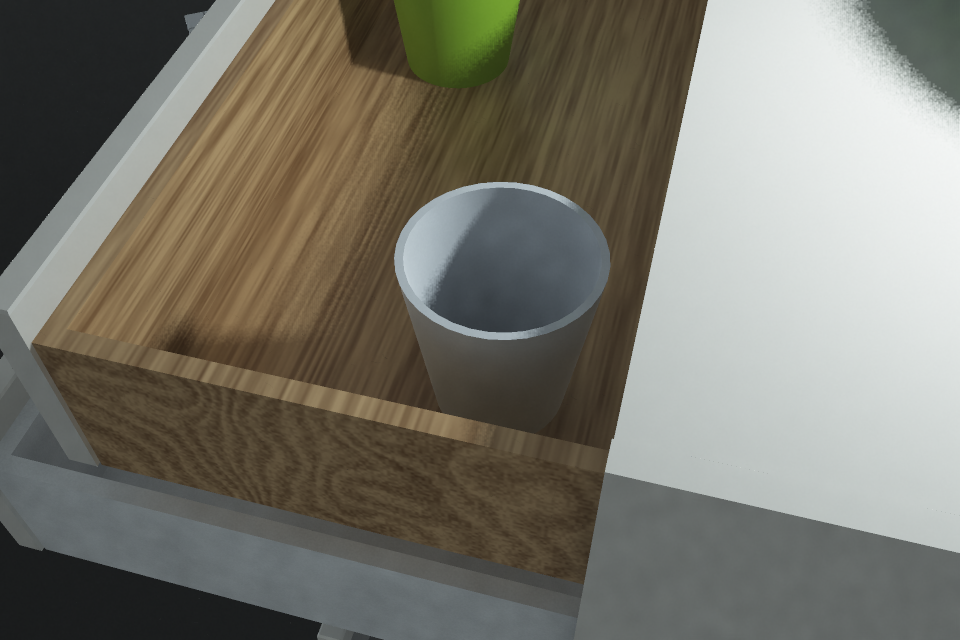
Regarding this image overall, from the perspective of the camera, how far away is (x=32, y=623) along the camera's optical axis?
1.403 m

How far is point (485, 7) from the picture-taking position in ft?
1.548

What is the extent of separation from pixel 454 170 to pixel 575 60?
109 millimetres

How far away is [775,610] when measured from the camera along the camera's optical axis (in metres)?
0.280

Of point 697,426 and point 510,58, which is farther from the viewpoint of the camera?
point 510,58

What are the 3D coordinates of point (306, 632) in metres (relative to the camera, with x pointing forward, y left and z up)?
(1.394, 0.247, -0.446)

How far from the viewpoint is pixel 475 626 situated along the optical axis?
0.395 metres

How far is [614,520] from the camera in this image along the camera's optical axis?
266 mm

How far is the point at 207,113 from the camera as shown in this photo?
0.387 metres

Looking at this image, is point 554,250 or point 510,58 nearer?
point 554,250

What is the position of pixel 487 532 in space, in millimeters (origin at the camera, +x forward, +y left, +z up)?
(330, -3, -72)

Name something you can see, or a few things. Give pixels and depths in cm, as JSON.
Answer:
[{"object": "cup", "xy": [503, 286], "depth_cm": 38.3}]

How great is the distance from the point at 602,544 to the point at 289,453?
0.362ft

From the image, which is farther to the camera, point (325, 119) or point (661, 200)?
point (325, 119)

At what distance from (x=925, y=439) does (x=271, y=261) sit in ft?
0.922

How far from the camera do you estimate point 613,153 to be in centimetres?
48.0

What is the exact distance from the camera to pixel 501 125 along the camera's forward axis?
0.494 meters

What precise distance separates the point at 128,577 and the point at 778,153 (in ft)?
4.441
